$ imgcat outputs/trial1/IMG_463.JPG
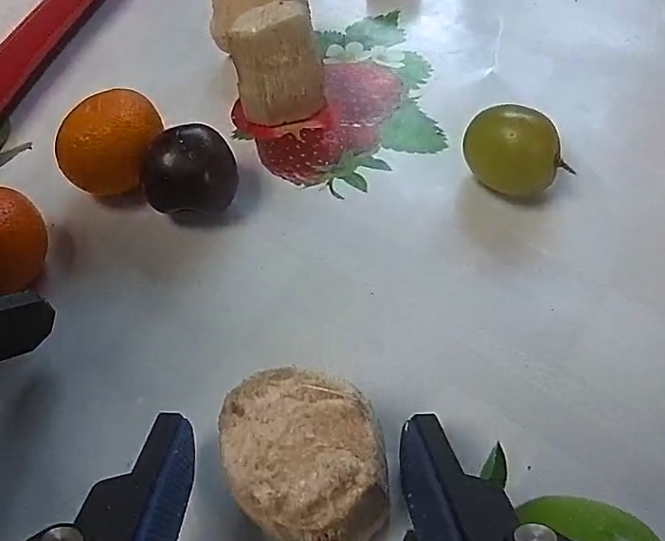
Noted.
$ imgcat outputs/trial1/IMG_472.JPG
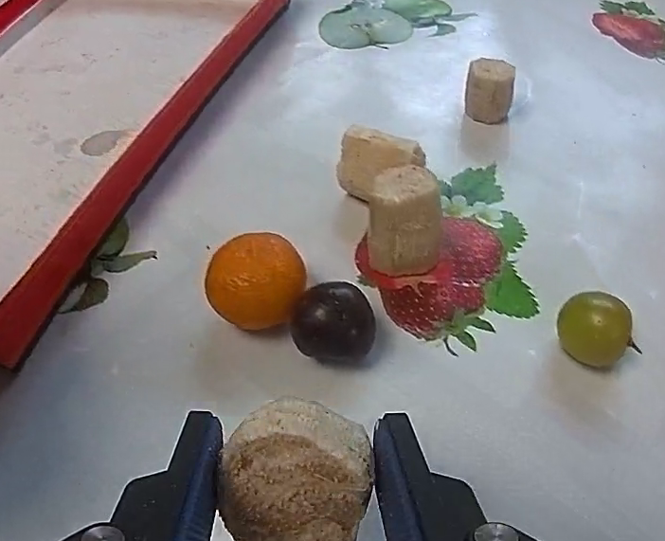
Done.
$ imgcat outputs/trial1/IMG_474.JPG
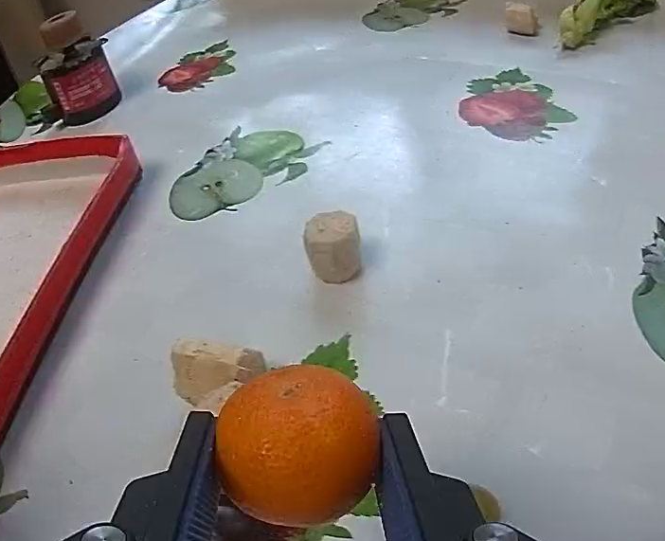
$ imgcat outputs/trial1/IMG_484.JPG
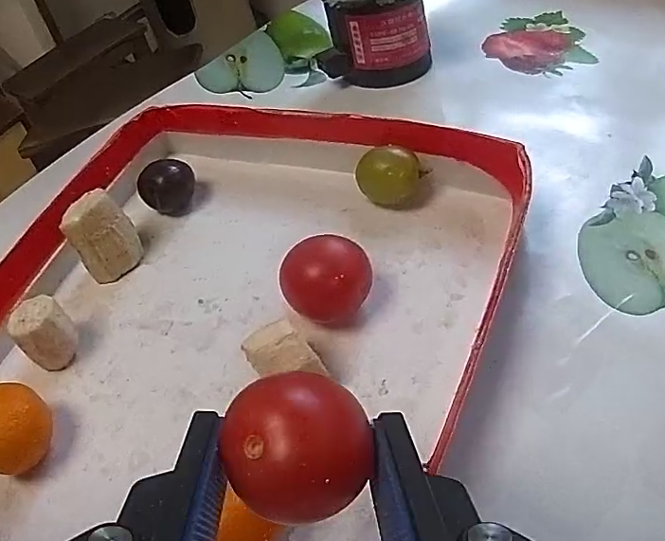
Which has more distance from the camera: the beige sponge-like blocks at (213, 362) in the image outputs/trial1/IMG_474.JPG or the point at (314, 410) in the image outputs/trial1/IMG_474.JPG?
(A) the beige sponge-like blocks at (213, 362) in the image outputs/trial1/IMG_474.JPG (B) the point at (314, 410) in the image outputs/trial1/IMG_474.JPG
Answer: A
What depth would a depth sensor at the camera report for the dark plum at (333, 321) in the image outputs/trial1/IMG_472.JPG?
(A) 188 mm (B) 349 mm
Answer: A
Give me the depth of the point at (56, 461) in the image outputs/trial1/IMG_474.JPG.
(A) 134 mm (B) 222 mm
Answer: B
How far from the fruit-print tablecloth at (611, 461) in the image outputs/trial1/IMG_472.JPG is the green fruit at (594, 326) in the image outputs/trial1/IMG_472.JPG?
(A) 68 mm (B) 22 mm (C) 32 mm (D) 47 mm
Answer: D
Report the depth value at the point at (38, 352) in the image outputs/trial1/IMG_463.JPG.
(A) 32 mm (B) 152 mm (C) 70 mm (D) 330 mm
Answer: B
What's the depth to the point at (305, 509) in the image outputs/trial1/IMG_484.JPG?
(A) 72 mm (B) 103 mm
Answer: B
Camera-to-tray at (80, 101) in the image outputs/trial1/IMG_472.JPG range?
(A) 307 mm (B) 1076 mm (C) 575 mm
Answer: A
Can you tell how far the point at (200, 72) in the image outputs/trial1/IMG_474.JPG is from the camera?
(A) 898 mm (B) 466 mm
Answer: B
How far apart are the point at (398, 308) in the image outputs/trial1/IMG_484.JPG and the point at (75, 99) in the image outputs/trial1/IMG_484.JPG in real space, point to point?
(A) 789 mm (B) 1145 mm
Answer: B
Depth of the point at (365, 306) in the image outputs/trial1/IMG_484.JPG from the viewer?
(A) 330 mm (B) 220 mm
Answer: B
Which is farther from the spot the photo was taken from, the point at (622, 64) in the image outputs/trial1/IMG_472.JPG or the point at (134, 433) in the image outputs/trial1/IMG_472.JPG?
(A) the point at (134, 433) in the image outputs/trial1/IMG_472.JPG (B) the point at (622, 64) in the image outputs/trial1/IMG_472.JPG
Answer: B
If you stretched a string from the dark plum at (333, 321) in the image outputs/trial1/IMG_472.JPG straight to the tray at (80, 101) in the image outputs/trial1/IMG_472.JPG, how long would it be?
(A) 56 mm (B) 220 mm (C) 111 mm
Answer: B
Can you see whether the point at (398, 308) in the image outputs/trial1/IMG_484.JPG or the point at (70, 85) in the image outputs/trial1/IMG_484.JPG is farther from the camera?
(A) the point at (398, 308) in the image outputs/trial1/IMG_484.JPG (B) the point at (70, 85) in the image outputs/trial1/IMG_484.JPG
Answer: B
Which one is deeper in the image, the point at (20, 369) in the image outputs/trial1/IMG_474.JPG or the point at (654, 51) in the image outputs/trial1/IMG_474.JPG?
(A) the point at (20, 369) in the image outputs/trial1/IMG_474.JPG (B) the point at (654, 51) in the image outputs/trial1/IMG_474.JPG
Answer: B
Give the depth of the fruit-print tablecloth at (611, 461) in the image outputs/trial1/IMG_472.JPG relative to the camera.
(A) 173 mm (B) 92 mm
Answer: A
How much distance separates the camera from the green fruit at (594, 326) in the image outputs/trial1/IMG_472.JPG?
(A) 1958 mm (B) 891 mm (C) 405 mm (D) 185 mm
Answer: D
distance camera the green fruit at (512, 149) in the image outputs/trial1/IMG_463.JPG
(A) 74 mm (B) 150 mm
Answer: B
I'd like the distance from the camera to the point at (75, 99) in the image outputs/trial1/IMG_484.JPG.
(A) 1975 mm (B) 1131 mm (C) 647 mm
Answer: B
